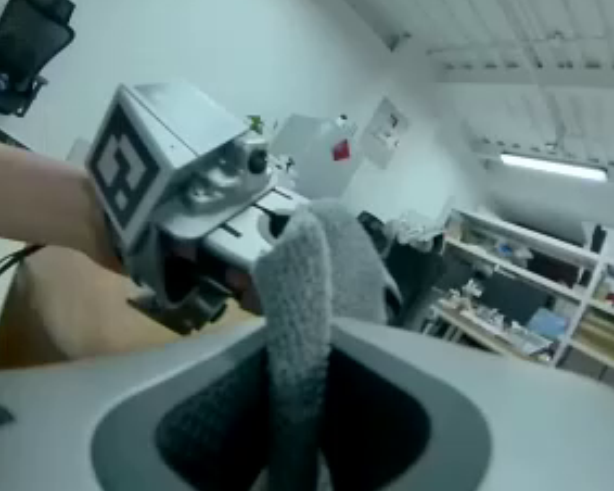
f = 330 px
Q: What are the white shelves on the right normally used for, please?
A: Storing and displaying items
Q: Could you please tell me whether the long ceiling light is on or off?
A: The ceiling light is on.
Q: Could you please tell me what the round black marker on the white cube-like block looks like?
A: The black marker on the white block is actually square, not round.
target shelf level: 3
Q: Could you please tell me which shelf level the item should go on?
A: Shelf level 3
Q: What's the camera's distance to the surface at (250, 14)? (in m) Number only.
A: 2.23
